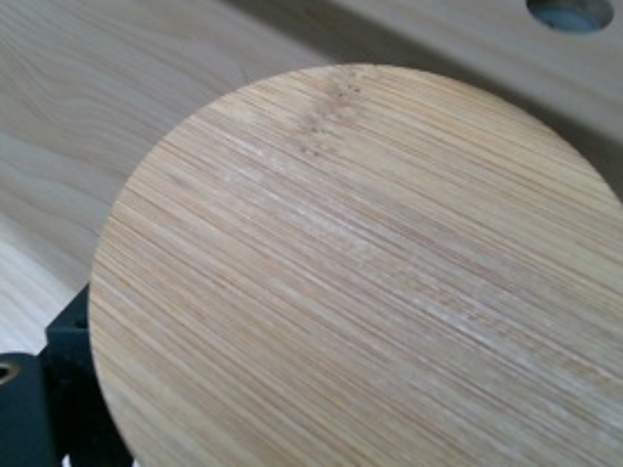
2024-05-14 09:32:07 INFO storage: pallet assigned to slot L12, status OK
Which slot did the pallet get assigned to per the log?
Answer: The pallet was assigned to slot L12.
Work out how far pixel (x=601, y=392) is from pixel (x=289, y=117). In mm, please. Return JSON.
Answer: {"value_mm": 59}
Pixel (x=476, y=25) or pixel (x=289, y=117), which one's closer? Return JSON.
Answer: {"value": "pixel (x=289, y=117)"}
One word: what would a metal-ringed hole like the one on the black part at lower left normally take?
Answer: Screw
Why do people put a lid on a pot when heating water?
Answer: The lid keeps heat in, so the water boils faster.
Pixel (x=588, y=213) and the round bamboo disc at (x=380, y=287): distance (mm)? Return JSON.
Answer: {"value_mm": 32}
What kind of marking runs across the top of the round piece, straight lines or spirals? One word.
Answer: Lines
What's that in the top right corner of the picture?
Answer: It's a round hole in the pale wooden surface.
